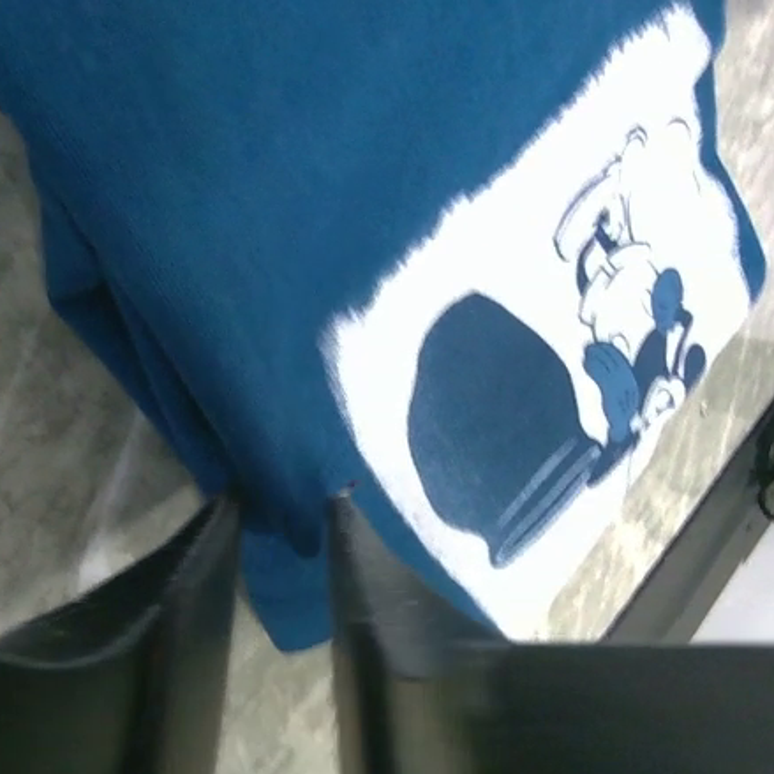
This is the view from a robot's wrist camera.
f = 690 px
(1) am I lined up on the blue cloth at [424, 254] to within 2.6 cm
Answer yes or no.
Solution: No
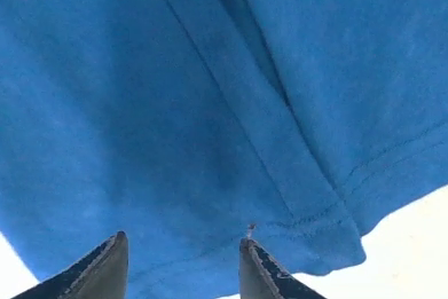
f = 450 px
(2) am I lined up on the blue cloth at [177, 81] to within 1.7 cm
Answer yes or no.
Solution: No
